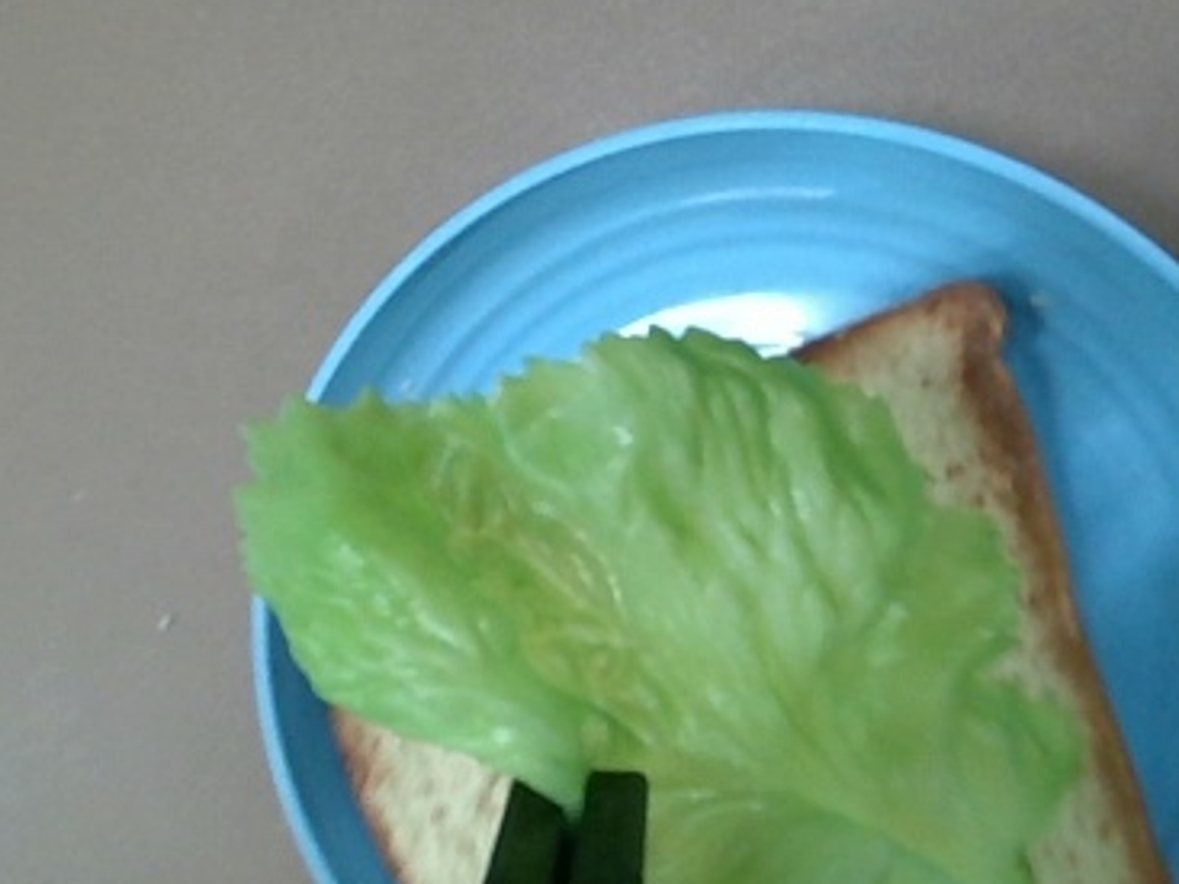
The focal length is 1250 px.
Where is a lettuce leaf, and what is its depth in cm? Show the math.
Position in the image: (669, 554)
Endpoints: (648, 836), (894, 429)
Size in the image = √((894 − 648)² + (836 − 429)²) = 476 px
Actual size ≈ 5.9 cm
Depth = focal length × actual size / size in the image = 1250 × 5.9 / 476 = 15.5 cm
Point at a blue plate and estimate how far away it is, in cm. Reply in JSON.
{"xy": [762, 229], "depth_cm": 22.5}
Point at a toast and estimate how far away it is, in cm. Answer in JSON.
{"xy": [926, 358], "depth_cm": 21.0}
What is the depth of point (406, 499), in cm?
15.4
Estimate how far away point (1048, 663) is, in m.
0.21
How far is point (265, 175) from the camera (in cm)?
26.4
